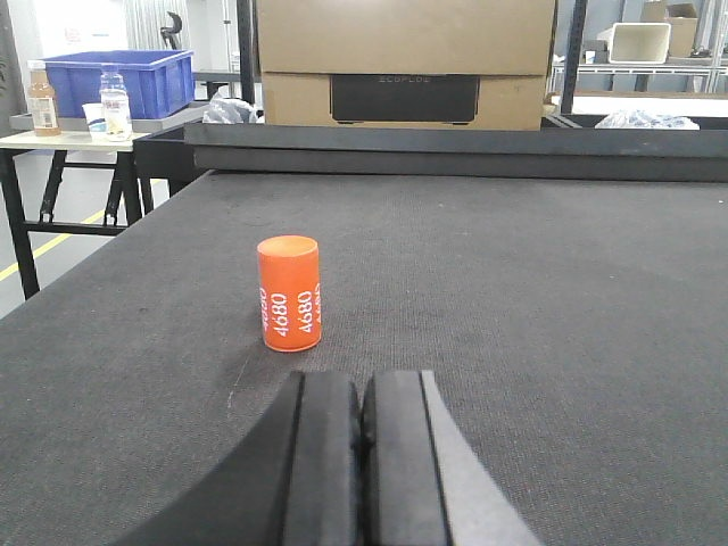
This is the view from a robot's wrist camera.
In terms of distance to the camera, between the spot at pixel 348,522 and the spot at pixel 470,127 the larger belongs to the spot at pixel 470,127.
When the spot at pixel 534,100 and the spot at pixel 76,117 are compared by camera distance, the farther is the spot at pixel 76,117.
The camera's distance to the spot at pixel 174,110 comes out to 1694 mm.
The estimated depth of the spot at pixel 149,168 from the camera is 1375 mm.
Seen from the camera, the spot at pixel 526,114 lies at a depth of 933 mm.
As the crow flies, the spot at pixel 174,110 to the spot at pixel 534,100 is 1144 mm.
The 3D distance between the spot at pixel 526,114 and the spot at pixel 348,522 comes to 942 mm.
